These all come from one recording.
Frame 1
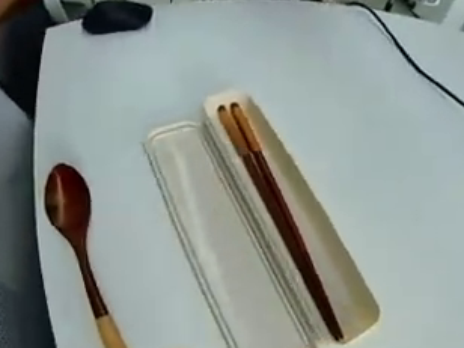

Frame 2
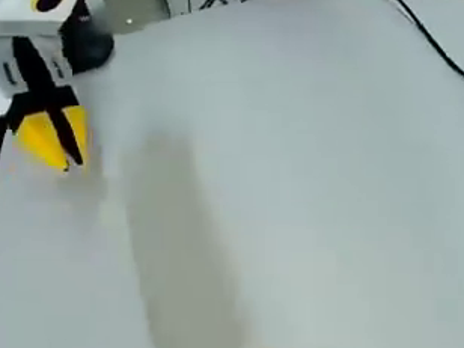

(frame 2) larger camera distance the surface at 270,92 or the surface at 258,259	surface at 270,92
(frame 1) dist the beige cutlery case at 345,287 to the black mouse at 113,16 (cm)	43
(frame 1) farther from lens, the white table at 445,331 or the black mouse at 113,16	black mouse
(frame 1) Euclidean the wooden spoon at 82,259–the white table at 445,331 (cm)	32
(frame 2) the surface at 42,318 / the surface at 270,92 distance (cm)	29
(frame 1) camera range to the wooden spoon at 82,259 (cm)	21
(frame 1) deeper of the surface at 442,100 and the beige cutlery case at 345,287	surface at 442,100
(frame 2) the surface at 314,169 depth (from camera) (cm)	25
